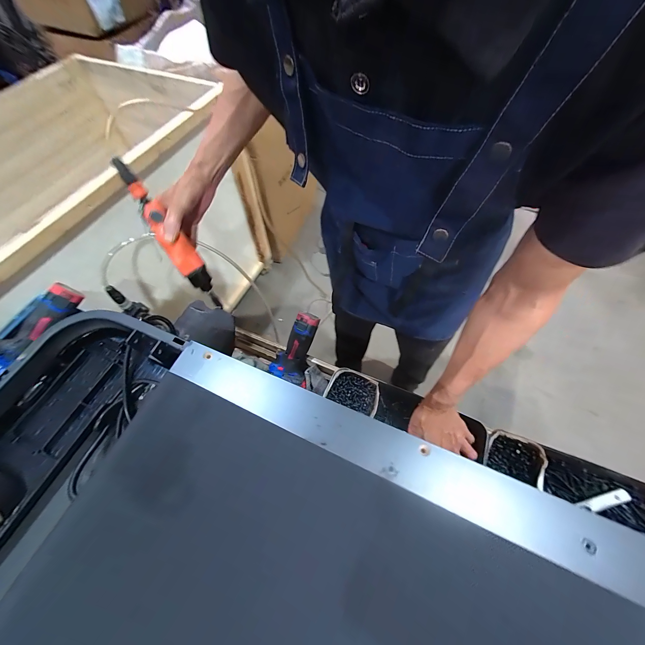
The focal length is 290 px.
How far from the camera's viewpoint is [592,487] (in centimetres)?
54.1

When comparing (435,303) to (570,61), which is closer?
(570,61)

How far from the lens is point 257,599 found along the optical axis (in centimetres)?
45.1

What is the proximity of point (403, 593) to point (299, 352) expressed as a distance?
0.514 metres

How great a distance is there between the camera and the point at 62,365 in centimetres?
38.9

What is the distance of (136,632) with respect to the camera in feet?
1.275

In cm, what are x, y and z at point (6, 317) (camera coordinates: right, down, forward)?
(-66.7, -1.0, 62.1)

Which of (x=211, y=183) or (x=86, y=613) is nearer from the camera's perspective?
(x=86, y=613)

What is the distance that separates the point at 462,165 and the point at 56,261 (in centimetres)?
80.4

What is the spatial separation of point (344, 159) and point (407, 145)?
0.269ft

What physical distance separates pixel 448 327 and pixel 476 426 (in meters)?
0.228

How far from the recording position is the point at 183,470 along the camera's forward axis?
457mm

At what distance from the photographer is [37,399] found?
36.2 cm

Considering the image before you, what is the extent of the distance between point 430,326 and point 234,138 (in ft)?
1.789

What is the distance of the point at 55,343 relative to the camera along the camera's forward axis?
378 millimetres

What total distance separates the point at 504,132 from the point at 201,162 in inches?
18.64

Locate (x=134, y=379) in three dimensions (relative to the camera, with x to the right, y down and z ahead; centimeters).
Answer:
(-24.4, 7.4, 38.3)

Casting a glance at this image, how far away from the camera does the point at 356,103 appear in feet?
0.757

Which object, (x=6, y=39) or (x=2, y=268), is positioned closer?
(x=2, y=268)

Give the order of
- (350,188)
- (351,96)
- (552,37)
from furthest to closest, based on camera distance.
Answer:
(350,188) → (351,96) → (552,37)

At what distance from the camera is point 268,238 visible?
1416 mm

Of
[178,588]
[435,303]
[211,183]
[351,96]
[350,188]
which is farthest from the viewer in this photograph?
[435,303]

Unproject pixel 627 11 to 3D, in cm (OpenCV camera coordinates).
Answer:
(14.0, -14.3, 13.5)
